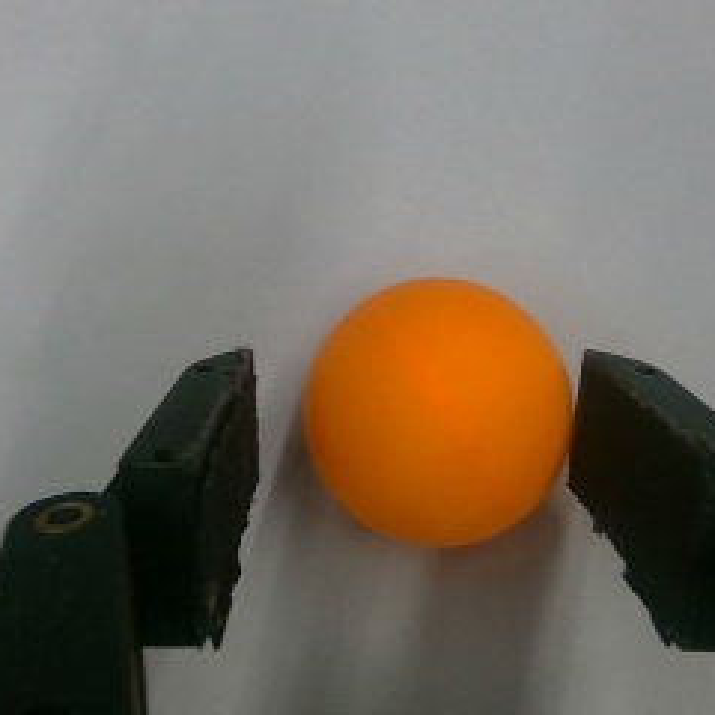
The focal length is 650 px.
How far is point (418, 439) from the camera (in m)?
0.086
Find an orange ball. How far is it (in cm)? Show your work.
Pixel: (436, 400)
Endpoints: (437, 278), (437, 543)
Apparent size = 543 − 278 = 265 px
Real size ≈ 3.8 cm
Depth = focal length × real size ÷ apparent size = 650 × 3.8 ÷ 265 = 9.3 cm
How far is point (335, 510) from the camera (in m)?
0.119
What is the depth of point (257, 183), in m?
0.138
